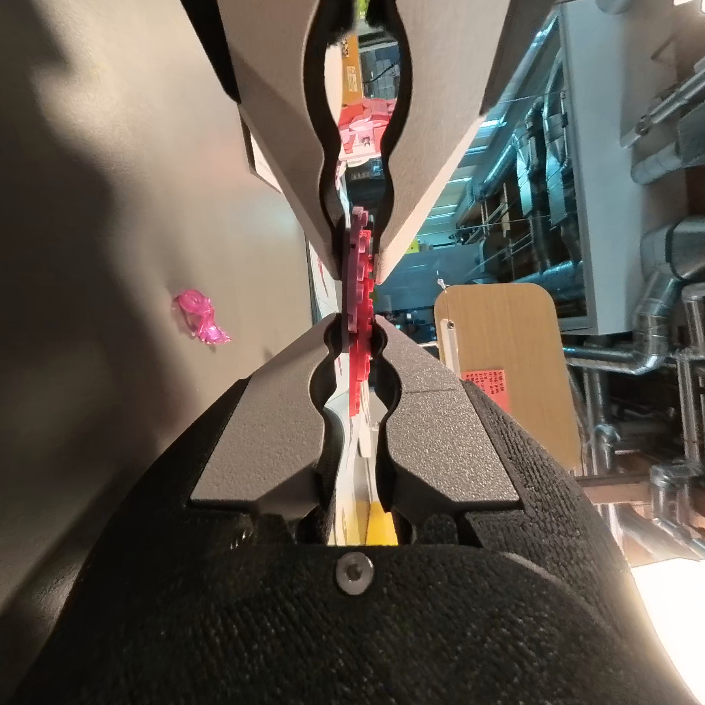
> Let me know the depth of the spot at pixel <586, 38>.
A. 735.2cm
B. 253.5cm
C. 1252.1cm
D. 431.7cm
B. 253.5cm
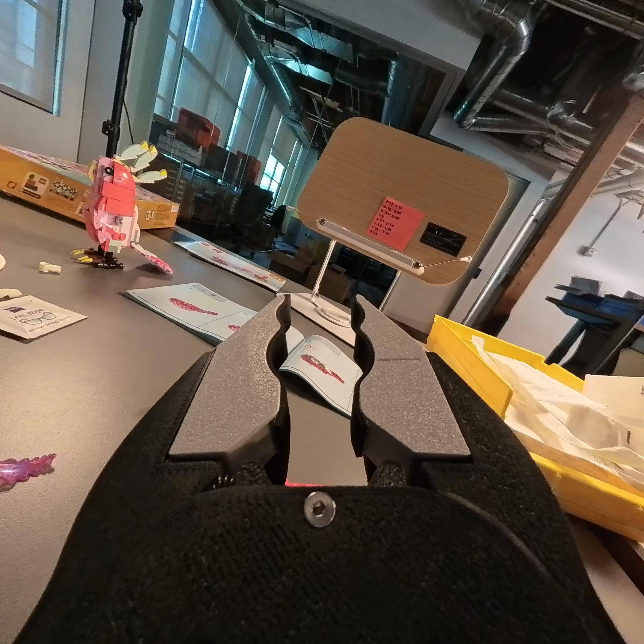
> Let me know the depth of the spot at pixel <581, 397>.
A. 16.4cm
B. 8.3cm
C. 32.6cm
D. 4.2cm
C. 32.6cm
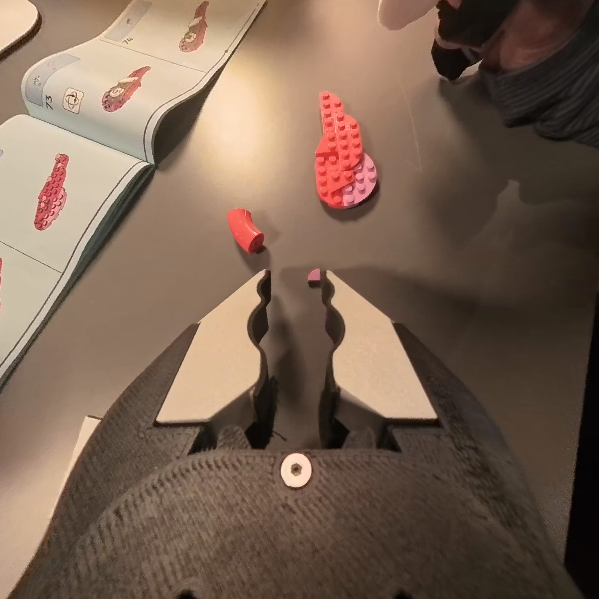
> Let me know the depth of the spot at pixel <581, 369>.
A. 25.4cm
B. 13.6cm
B. 13.6cm
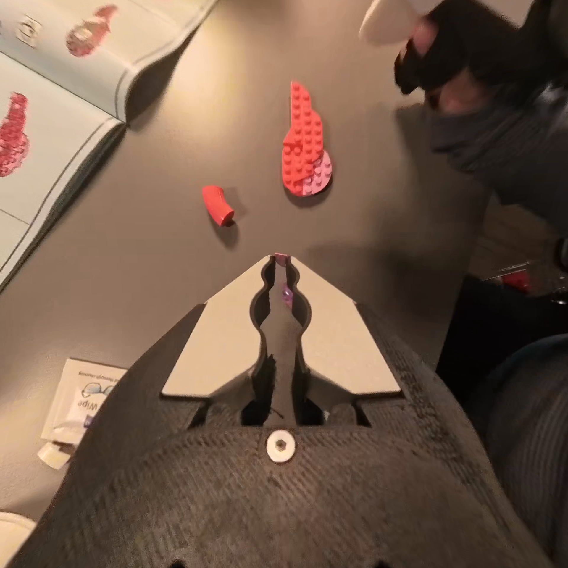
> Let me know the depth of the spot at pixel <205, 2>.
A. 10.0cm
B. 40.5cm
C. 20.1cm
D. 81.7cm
C. 20.1cm
